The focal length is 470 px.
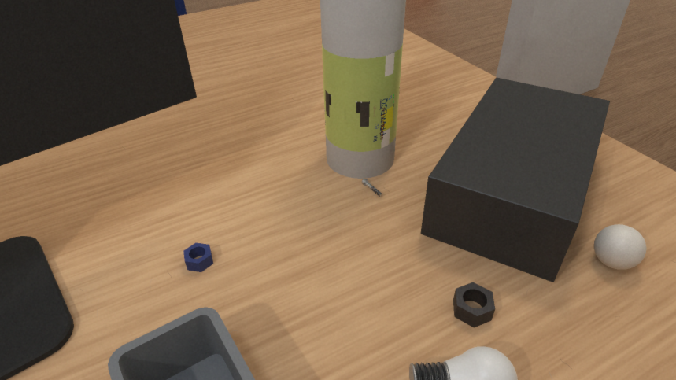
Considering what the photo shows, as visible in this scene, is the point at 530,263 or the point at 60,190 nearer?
the point at 530,263

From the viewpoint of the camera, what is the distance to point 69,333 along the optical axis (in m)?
0.40

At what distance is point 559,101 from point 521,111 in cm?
5.6

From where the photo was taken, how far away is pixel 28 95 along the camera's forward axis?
0.36 metres

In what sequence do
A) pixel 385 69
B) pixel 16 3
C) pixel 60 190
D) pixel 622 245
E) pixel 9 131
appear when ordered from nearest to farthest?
pixel 16 3 < pixel 9 131 < pixel 622 245 < pixel 385 69 < pixel 60 190

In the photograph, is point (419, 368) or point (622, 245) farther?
point (622, 245)

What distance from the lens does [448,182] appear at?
1.439 feet

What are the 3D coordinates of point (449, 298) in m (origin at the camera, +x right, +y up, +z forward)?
(0.103, -0.100, 0.431)

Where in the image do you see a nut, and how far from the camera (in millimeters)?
(197,252), 473 millimeters

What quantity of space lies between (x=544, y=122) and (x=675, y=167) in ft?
4.83

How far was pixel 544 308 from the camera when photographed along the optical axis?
1.381 feet

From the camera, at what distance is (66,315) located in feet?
1.35

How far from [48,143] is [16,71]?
6.4cm

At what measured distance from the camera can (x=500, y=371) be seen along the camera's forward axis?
1.080ft

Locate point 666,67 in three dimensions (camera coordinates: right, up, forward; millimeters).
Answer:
(1581, 591, 2252)

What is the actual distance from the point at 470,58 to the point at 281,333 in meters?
2.24

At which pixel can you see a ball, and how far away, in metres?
(619, 247), 0.430 metres

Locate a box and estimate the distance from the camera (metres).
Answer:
(517, 176), 0.443 metres

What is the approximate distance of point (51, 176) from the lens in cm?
58.6

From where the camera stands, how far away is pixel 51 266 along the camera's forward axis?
46.9 centimetres
